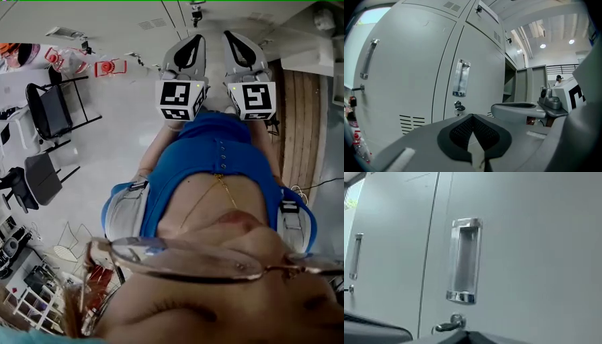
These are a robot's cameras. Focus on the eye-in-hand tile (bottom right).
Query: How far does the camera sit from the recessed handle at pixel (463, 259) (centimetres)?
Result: Close to 20.4 cm.
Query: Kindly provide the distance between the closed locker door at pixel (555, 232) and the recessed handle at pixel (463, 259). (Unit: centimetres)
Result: Approximately 11.2 cm.
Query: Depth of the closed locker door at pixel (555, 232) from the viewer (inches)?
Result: Around 6.4 in.
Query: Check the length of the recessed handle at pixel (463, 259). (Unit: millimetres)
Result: around 108 mm
